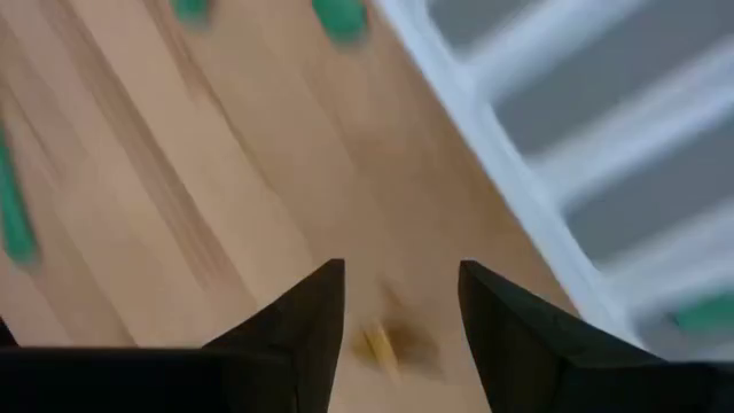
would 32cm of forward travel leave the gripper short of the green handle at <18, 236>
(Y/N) N
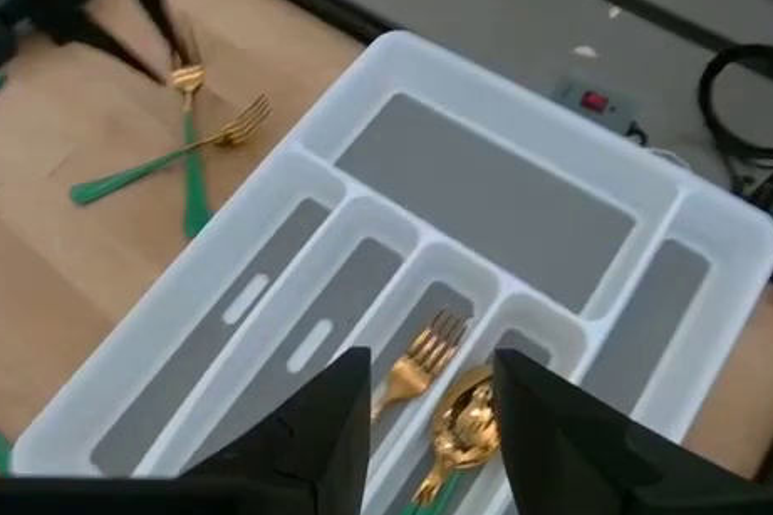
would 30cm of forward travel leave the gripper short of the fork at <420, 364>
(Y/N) N
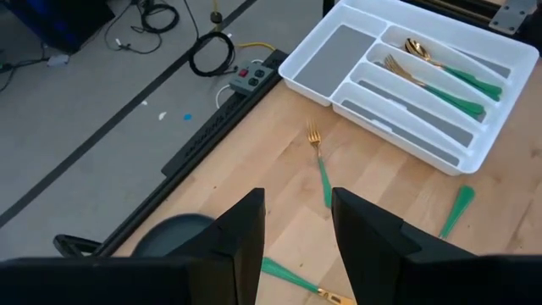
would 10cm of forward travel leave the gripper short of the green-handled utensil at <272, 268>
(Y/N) Y
